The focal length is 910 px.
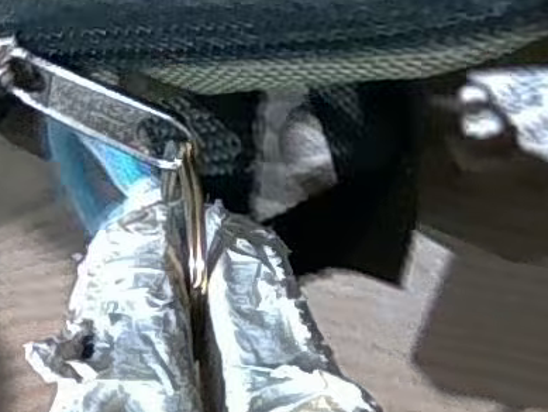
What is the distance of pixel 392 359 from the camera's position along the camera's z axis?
0.28 metres

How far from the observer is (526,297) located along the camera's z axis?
26.3 cm

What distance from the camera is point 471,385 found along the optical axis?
10.72 inches

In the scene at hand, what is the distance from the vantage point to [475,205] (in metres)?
0.26

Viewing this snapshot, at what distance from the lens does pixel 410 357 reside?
276 mm

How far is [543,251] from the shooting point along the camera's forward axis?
0.851ft

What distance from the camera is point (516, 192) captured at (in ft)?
0.85
